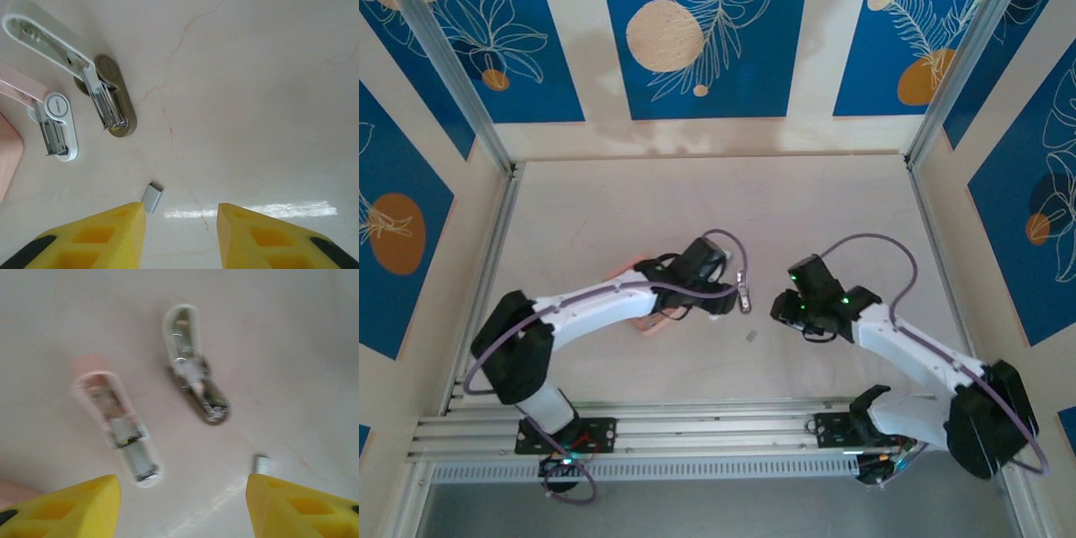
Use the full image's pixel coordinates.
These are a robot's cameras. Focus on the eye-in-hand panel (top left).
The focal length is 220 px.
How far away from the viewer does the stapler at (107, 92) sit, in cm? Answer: 17.1 centimetres
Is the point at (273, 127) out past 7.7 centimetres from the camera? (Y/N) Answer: Y
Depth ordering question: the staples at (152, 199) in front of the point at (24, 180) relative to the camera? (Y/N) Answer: Y
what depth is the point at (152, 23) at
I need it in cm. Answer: 16.6 centimetres
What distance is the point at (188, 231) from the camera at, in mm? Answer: 179 millimetres
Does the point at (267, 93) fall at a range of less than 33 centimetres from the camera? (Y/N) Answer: Y
